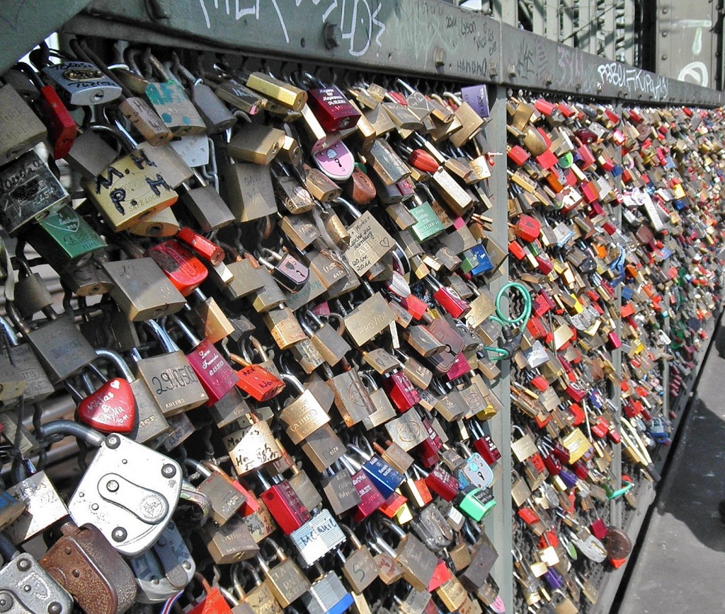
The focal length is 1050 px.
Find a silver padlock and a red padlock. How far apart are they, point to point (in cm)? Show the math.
Silver padlock: pixel (122, 488), depth ≈ 76.7 cm
Red padlock: pixel (208, 365), depth ≈ 87.7 cm
Offset across the image ≈ 9.6 cm
Depth offset = 87.7 − 76.7 = 11.0 cm
Distance = √(offset across the image² + depth offset²) = √(9.6² + 11.0²) = 14.6 cm
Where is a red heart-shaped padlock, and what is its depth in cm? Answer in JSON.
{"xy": [110, 407], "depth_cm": 78.6}
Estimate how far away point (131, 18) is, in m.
0.813
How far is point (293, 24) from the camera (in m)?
0.967
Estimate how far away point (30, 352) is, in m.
0.757
